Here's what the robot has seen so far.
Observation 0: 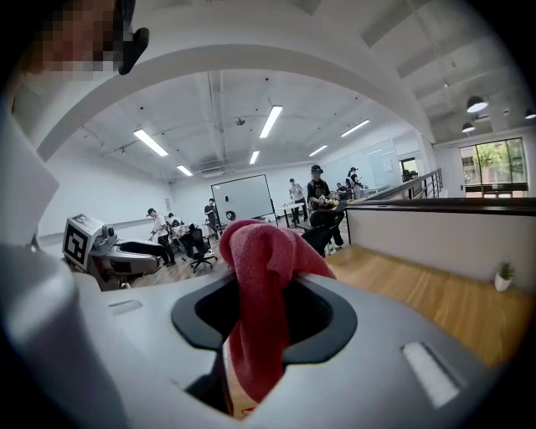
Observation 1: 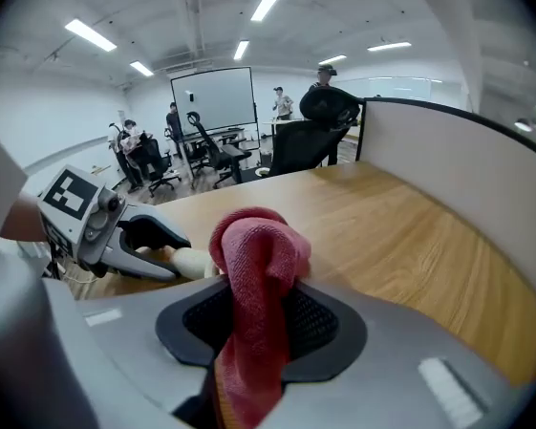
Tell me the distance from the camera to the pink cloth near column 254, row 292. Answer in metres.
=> 0.08
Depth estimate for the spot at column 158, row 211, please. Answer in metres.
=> 0.19
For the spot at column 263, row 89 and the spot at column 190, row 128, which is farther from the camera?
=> spot at column 263, row 89
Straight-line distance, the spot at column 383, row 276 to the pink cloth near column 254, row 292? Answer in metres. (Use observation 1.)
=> 0.19
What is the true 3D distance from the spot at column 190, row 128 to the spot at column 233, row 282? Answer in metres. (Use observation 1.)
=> 2.60
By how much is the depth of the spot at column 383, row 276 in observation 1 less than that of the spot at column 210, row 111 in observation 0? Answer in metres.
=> 2.28
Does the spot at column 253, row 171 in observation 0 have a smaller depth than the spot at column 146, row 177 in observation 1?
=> no
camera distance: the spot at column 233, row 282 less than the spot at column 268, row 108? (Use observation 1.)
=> yes
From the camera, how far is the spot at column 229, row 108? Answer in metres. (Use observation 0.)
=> 2.66
